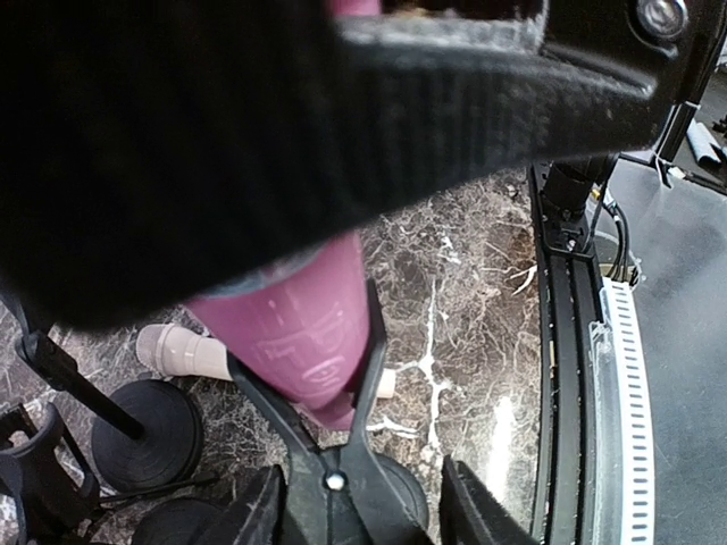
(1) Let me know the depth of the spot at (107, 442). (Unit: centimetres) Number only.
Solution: 27.2
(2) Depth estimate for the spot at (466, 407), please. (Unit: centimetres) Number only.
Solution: 31.7
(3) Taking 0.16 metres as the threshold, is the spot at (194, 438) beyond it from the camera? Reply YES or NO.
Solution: YES
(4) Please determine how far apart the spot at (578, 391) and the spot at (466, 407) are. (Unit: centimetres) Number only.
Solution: 12.1
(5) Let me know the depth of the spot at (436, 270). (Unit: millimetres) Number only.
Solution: 418
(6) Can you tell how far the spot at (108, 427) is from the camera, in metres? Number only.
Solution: 0.280
